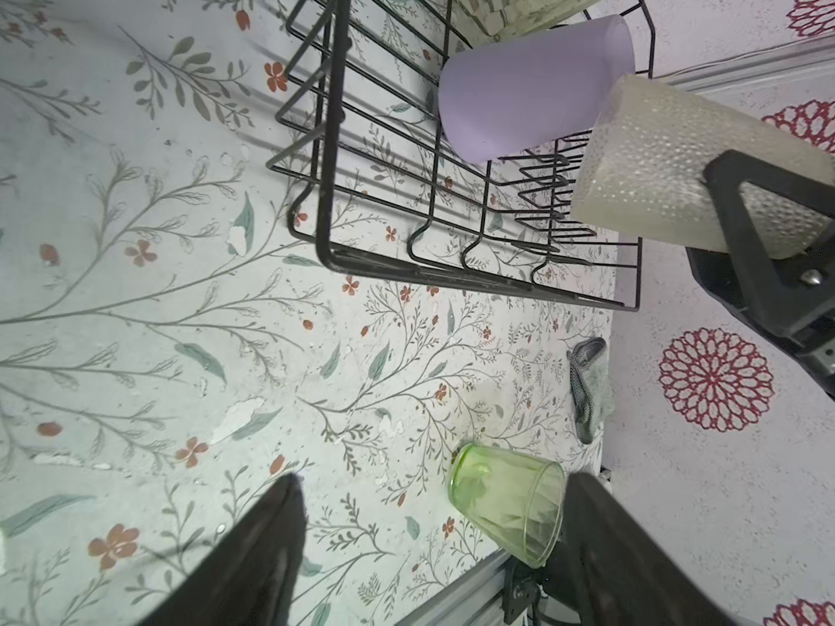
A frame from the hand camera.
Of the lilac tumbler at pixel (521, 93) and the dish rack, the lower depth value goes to the lilac tumbler.
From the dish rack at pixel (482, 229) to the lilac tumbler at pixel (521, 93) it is 15 centimetres.
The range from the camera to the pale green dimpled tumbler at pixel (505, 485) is 35 centimetres.
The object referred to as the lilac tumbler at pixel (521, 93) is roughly 14 centimetres long.
